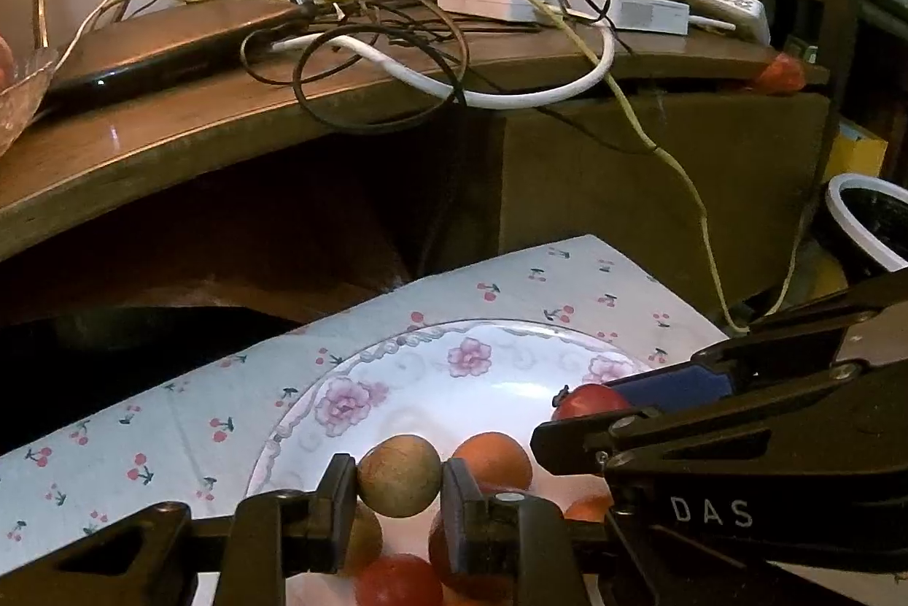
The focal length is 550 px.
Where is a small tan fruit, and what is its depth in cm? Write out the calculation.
Position in the image: (398, 476)
Endpoints: (399, 435), (399, 517)
Size in pixels = 517 - 435 = 82 px
Physical size ≈ 2.3 cm
Distance from the camera = focal length × physical size / size in pixels = 550 × 2.3 / 82 = 15.4 cm
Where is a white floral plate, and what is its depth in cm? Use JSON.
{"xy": [447, 384], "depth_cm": 24.1}
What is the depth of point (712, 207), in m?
0.383
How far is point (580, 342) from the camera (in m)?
0.231
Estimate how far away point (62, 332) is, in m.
0.308
